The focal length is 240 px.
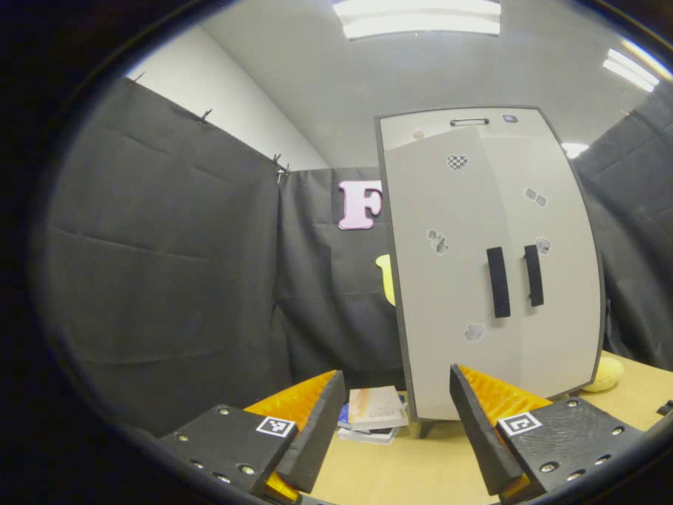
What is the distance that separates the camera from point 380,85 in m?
1.818

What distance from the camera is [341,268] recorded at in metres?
1.150

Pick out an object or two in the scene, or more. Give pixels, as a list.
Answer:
- tall grey cabinet [493, 278]

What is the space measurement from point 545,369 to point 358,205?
1.202 metres

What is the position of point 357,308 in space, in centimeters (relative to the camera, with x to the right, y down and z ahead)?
(9.2, 29.5, 106.4)

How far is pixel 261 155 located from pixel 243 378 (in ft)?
4.403

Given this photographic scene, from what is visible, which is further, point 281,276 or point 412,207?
point 281,276

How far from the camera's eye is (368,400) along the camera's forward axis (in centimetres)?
70.5

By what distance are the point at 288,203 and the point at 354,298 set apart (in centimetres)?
71.8

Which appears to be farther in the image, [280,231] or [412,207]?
[280,231]

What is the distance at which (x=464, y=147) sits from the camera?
51.2 centimetres

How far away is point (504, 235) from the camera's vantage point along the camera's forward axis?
17.19 inches

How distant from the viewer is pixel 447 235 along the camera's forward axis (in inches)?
19.96

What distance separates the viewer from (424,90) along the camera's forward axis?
174.2 cm

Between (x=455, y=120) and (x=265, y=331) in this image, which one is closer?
(x=455, y=120)

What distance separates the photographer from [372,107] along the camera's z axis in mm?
2184

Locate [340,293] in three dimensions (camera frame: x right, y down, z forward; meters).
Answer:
(0.017, 0.218, 1.105)

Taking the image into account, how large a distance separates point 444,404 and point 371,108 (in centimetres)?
291.5
